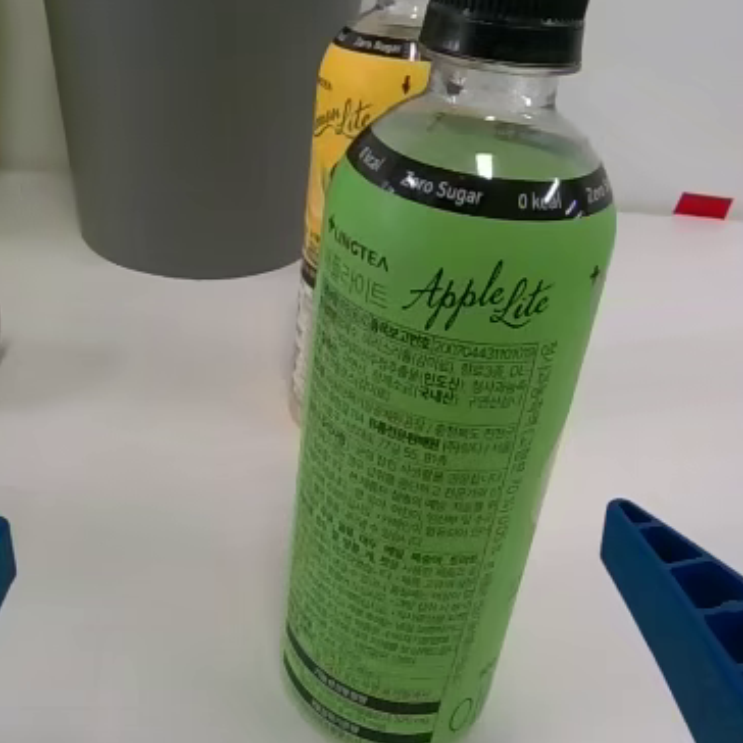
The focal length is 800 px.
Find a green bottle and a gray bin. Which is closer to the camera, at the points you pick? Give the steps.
Green bottle: pixel (464, 268), depth ≈ 14.9 cm
Gray bin: pixel (190, 27), depth ≈ 39.5 cm
Comparison: 14.9 < 39.5
Closer: green bottle
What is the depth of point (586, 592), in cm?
28.0
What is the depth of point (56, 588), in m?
0.262
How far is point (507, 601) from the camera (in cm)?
20.2
